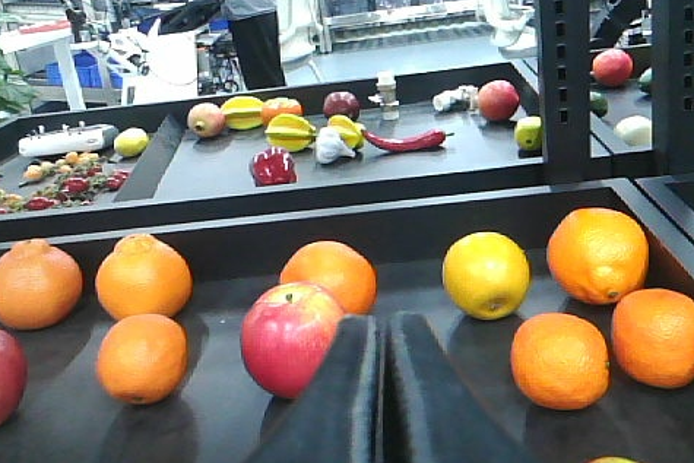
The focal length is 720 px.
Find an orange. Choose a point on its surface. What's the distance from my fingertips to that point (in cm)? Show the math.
Where the fingertips would meet: at (378, 371), depth ≈ 12.0 cm
Orange: at (329, 273), depth ≈ 68.4 cm
Forward = object depth − fingertip depth = 68.4 − 12.0 = 56.4 cm
Right of the fingertips ≈ -4.6 cm
Down from the fingertips ≈ 4.9 cm
Straight-line distance = √(forward² + right² + down²) = √(56.4² + (-4.6)² + 4.9²) = 56.8 cm
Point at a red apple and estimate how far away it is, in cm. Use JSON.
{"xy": [294, 336], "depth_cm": 58.4}
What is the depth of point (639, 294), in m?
0.58
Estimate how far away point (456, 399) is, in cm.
9.0
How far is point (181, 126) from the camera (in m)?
1.64
